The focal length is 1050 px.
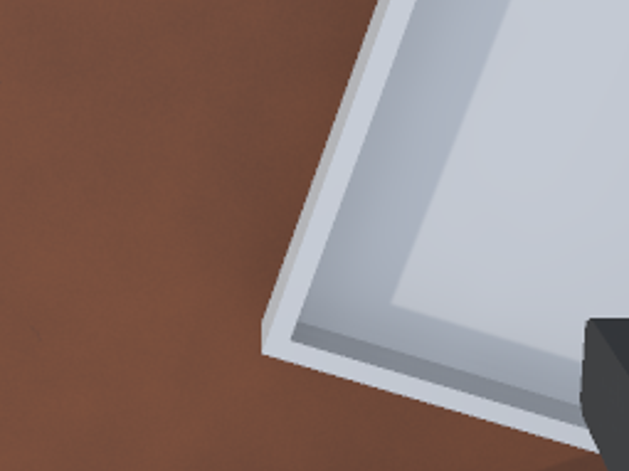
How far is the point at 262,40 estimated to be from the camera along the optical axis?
197 millimetres

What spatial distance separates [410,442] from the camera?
0.23 meters

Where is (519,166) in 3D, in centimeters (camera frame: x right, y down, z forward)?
(4.0, -1.4, 20.5)

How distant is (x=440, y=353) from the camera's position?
21.8 cm

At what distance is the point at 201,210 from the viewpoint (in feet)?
0.68

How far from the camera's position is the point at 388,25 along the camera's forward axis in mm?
184

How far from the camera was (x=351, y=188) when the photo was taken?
0.672 ft

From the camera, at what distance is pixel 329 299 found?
0.21 m

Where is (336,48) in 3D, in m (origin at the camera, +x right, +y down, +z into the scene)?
(0.004, -0.036, 0.198)

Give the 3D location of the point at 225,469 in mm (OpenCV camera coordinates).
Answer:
(-19, 50, 229)

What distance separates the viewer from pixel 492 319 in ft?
0.71

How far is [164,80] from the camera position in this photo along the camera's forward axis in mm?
198
